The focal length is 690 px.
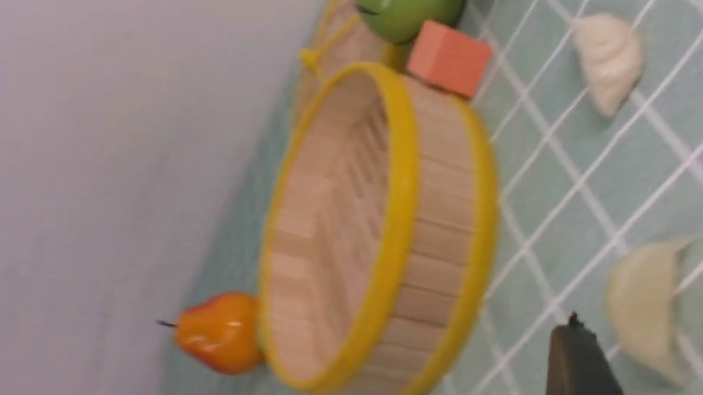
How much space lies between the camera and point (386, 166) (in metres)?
0.466

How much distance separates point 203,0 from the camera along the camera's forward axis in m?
0.779

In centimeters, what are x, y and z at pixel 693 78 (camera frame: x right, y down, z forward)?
(14.1, -4.9, 28.4)

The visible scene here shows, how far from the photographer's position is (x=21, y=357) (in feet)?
3.663

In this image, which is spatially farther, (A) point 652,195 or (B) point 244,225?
(B) point 244,225

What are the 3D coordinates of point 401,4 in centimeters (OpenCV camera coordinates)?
(3.2, -12.5, 45.4)

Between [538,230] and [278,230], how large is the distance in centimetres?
25.8

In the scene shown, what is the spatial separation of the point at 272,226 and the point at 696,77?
1.153 feet

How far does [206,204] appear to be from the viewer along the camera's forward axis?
97.4 cm

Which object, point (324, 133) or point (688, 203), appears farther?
point (324, 133)

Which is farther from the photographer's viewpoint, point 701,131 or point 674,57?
point 674,57

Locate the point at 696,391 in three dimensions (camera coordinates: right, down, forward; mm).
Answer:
(125, 70, 248)

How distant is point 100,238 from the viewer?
986mm

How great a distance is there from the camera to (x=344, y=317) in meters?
0.481

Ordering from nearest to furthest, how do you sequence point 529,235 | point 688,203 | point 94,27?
point 688,203
point 529,235
point 94,27

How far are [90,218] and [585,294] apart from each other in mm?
797

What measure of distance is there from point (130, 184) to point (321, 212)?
0.458m

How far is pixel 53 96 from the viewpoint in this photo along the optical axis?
833mm

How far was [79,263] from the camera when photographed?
1.010 meters

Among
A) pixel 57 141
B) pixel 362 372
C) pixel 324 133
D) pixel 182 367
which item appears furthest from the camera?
pixel 182 367

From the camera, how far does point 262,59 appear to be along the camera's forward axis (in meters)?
0.836

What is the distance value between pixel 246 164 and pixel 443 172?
58.9 cm

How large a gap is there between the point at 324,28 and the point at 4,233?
1.876 ft
